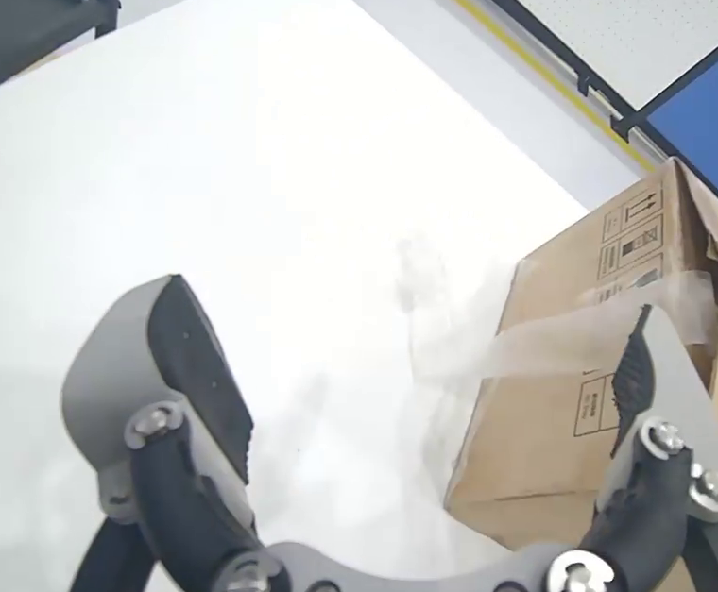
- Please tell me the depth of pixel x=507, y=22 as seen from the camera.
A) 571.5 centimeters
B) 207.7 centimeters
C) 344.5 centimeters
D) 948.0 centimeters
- B)
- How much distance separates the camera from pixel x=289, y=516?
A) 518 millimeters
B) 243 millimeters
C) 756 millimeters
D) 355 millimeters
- B)
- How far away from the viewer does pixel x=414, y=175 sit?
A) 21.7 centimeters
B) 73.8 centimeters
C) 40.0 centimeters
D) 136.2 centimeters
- C)
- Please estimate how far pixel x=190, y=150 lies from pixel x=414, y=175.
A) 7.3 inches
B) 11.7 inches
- A)
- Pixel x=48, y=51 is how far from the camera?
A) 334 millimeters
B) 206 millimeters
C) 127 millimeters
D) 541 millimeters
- D)
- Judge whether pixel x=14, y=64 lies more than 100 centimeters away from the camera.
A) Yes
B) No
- B)
